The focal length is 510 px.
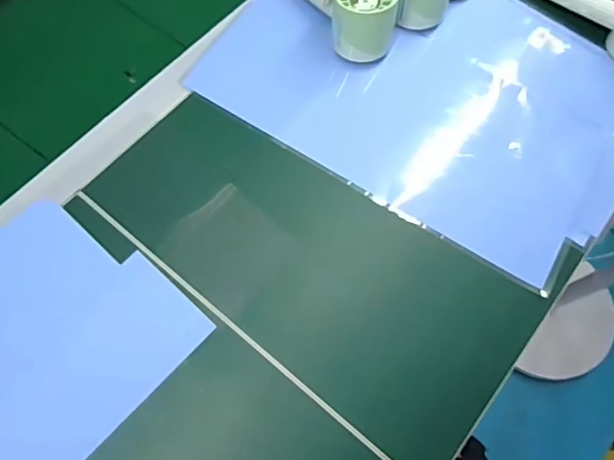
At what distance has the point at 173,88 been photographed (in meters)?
0.508

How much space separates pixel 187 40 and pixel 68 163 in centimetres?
18.6

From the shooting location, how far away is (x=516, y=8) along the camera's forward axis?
61.7 centimetres

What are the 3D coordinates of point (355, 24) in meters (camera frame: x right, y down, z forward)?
(0.046, -0.203, 0.509)

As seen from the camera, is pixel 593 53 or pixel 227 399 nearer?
pixel 227 399

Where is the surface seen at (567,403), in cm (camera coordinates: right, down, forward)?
(55.6, 37.4, 111.1)

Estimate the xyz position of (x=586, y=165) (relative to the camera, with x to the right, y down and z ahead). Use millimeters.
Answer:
(292, -68, 553)

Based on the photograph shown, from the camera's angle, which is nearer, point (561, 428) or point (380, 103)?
point (380, 103)

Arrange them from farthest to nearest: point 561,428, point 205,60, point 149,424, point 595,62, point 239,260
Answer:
point 561,428 > point 595,62 > point 205,60 > point 239,260 > point 149,424

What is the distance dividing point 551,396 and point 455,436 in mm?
809

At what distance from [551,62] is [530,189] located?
16.5cm

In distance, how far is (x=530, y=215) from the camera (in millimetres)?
522

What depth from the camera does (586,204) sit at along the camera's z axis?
0.519 metres

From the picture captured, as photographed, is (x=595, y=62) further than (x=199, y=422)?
Yes

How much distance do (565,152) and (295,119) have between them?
0.298 m

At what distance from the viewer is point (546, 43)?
60.5 centimetres

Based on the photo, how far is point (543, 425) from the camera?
107.7cm

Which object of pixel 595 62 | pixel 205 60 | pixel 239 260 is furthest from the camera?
pixel 595 62

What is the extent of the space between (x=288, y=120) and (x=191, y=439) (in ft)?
1.121

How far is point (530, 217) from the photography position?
1.709 ft

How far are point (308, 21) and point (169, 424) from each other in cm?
43.9

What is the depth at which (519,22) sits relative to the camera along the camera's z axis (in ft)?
2.019

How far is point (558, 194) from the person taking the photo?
535mm
